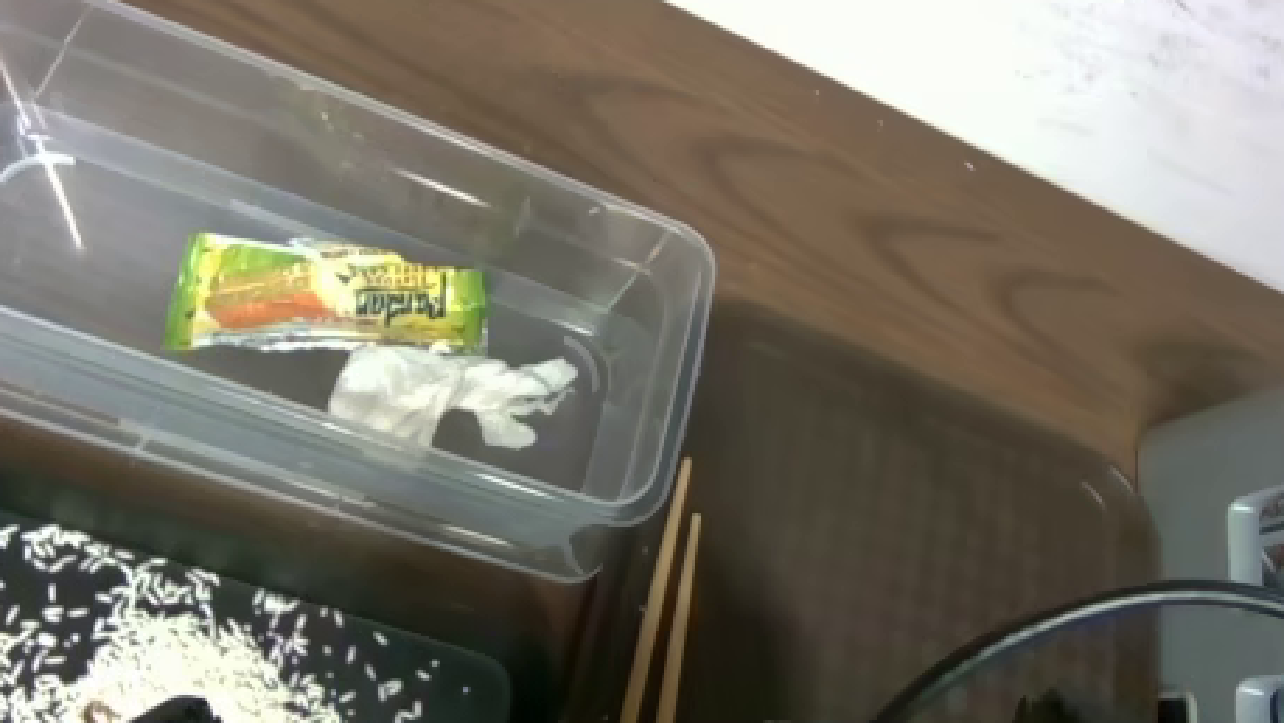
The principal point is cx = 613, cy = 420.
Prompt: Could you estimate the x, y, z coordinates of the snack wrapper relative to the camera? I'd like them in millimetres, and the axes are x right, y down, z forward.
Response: (-136, -57, 409)

